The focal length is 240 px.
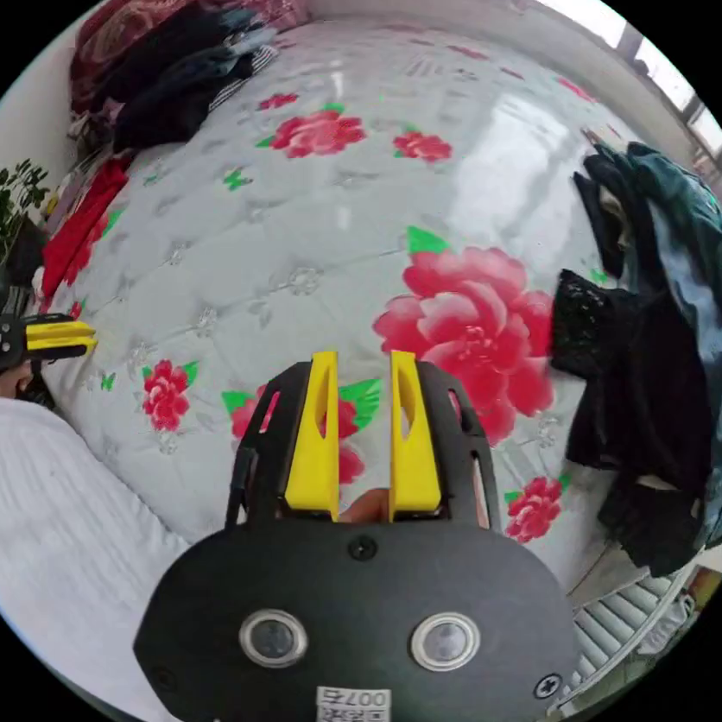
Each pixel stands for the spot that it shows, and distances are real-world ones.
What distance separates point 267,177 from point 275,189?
0.139 ft

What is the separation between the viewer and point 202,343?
0.29m

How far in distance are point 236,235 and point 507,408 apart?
44.7 centimetres

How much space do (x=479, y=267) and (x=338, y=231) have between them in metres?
0.20

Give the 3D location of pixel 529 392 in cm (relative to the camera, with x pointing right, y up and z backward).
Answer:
(21.6, -4.0, -26.5)

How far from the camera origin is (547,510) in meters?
0.25

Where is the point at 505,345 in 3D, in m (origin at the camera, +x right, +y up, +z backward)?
(0.182, 0.020, -0.273)

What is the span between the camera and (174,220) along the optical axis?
0.32m

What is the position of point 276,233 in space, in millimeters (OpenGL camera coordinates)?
(-119, 181, -304)

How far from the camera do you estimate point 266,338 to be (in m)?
0.28

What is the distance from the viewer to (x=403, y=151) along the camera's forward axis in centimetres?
31.5

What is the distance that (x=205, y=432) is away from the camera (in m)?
0.28

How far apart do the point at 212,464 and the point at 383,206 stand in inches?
16.78

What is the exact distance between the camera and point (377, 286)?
28.6 centimetres

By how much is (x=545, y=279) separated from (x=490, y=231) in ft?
0.35

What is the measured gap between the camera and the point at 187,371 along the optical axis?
0.29 meters

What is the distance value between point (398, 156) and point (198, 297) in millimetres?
389

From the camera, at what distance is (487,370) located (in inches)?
10.65
